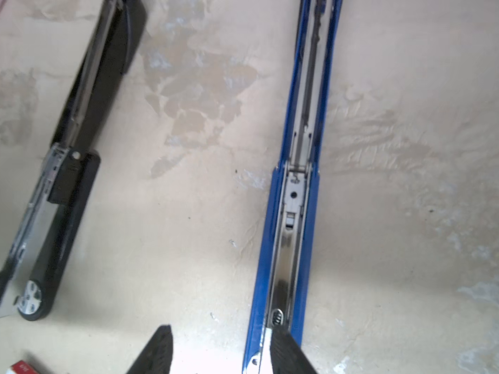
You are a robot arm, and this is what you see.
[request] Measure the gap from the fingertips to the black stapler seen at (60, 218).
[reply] Around 18.5 cm to the black stapler seen at (60, 218).
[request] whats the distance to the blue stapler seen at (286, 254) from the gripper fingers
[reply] roughly 6.8 cm
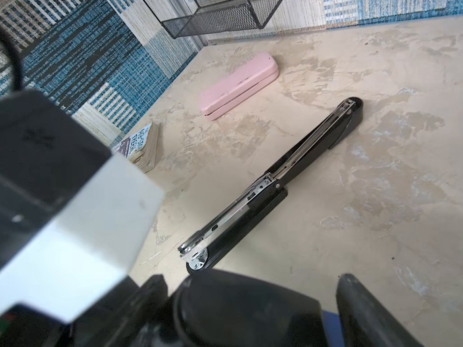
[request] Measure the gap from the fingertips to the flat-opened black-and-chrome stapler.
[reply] Around 17.9 cm to the flat-opened black-and-chrome stapler.
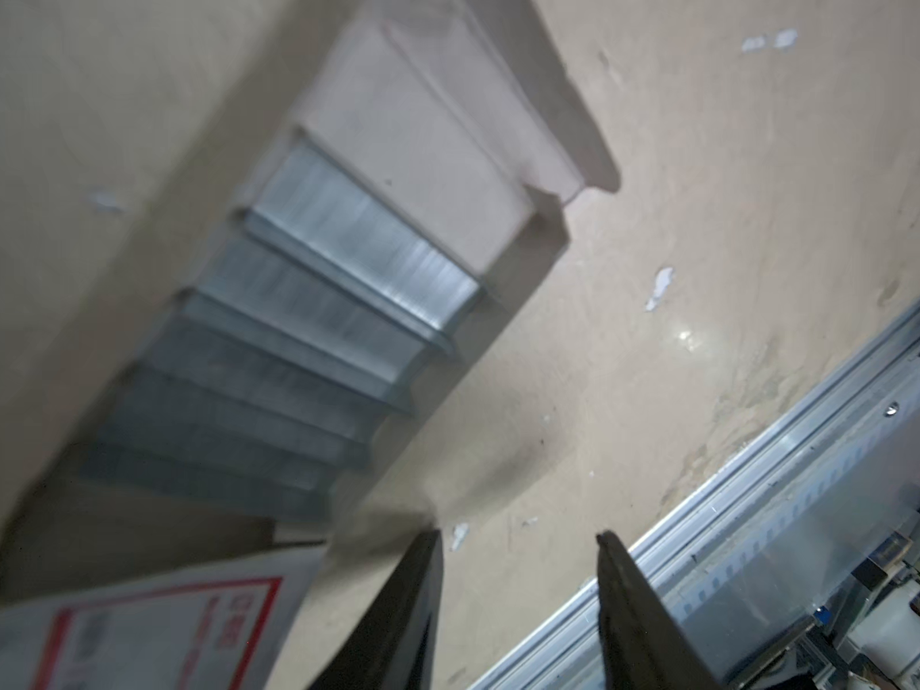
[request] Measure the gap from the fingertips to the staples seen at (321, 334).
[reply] Around 6.7 cm to the staples seen at (321, 334).
